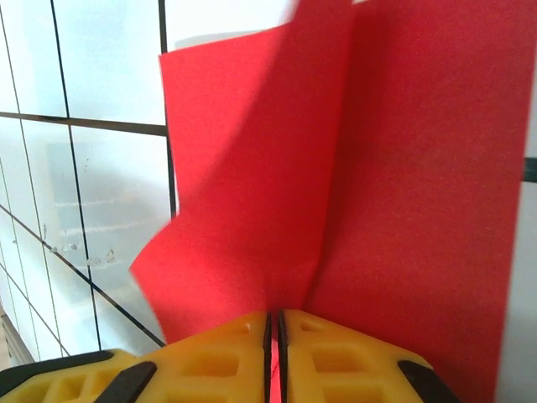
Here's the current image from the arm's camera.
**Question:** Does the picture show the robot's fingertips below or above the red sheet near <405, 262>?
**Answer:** Below

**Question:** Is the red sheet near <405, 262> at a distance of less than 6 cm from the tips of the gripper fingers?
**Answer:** Yes

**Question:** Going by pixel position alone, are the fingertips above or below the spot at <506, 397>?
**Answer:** Above

